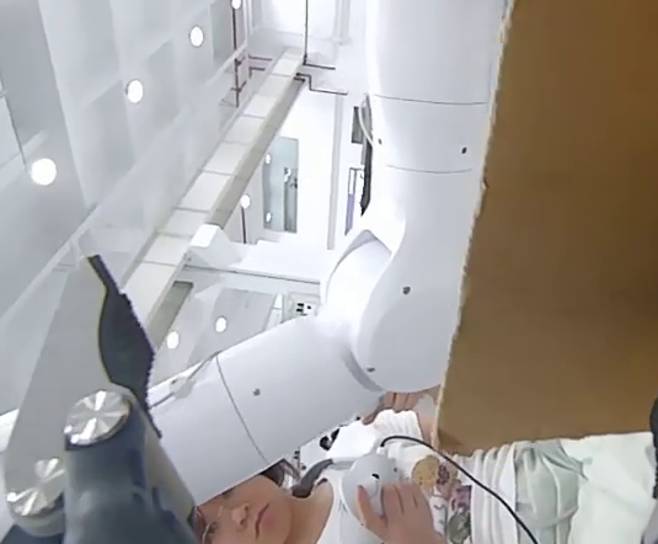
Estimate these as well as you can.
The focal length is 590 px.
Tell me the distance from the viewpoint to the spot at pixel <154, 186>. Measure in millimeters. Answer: It's 6578 millimeters away.
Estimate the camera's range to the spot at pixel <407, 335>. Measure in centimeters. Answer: 39.1 centimeters, roughly.
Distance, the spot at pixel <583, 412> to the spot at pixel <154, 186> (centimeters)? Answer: Estimated: 678.8 centimeters.
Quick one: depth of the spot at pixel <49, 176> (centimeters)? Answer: Roughly 546.1 centimeters.
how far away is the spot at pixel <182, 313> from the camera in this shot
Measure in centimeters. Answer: About 668.7 centimeters from the camera.
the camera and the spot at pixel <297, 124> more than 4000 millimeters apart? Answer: yes
